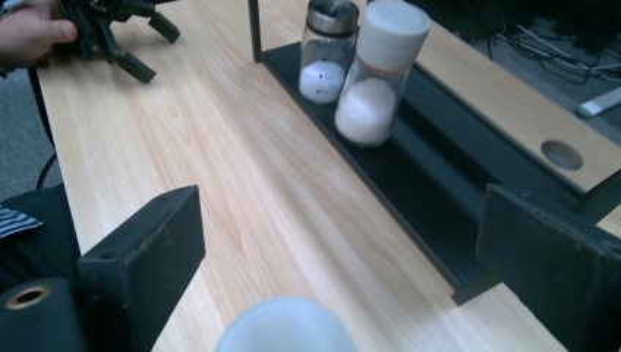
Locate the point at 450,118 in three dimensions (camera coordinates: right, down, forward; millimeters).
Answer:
(176, -73, 399)

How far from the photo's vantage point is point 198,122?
0.371m

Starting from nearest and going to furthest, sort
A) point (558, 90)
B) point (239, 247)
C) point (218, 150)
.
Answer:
1. point (239, 247)
2. point (218, 150)
3. point (558, 90)

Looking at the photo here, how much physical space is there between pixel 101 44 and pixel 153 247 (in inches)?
15.46

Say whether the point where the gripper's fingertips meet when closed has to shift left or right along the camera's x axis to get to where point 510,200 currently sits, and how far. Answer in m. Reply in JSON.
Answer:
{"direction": "right", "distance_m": 0.042}

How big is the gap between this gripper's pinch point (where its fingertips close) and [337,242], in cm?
19.0

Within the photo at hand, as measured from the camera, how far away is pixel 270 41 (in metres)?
0.479

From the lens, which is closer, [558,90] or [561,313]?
[561,313]

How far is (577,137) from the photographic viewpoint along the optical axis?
0.411 metres

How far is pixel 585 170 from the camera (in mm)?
375

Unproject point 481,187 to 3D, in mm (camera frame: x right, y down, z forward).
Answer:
(182, 11, 337)

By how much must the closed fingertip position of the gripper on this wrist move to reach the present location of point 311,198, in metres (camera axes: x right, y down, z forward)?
(-0.008, 0.016, 0.207)

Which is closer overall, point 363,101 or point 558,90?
point 363,101

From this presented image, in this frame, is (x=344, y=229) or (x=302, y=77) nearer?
(x=344, y=229)

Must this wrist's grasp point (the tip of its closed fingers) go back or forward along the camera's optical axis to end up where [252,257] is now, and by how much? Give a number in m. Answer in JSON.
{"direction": "forward", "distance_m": 0.166}

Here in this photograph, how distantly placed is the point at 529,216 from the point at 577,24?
2432mm

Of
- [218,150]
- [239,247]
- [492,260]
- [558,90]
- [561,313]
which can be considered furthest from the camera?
[558,90]

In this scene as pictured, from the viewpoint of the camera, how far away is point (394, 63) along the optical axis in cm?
26.7

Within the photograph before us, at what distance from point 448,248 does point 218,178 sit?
0.232 m

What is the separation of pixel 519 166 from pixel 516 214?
334mm

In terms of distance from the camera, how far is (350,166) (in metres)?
0.347

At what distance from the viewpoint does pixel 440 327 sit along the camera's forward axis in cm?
25.7

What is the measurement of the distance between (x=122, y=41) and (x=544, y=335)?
596mm

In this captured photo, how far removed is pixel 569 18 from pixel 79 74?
2.409 meters

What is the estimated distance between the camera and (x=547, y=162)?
0.377m

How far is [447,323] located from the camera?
0.259 m

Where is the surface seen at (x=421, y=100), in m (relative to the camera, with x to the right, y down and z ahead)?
(0.145, -0.099, 0.415)
